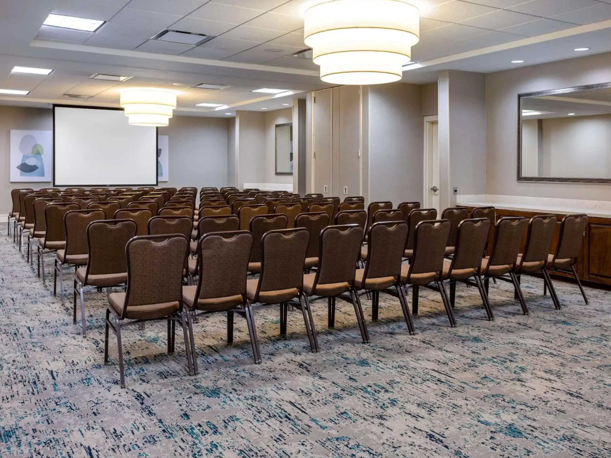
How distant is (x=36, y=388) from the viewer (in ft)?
11.5

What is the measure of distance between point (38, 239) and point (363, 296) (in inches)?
167

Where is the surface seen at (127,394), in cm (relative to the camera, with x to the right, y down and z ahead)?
(-106, 99, 343)

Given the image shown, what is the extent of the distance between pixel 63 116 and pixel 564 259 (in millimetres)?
12429

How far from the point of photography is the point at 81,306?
472 centimetres

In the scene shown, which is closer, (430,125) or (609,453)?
(609,453)

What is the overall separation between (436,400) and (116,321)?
80.6 inches

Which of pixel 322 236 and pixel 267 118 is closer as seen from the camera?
pixel 322 236

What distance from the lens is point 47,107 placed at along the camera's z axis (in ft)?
50.7

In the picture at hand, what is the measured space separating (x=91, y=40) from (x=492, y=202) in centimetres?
643

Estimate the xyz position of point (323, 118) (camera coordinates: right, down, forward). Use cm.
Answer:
(36, -229, 1206)

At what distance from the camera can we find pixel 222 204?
8.10 m

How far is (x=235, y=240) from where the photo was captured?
3826mm

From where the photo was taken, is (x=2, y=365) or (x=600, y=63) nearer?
(x=2, y=365)

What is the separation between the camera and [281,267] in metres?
4.09

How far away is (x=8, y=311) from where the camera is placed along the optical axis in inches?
215

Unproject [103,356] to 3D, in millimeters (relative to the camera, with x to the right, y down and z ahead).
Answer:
(-1466, 924, 4155)

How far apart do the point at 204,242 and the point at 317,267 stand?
4.00 feet

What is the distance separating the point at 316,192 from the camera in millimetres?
12413

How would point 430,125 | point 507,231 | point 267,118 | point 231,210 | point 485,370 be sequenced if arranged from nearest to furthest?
point 485,370
point 507,231
point 231,210
point 430,125
point 267,118

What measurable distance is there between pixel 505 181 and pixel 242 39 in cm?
475

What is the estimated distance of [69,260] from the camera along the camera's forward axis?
5.60 metres

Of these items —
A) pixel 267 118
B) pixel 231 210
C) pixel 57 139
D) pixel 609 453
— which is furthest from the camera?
pixel 267 118
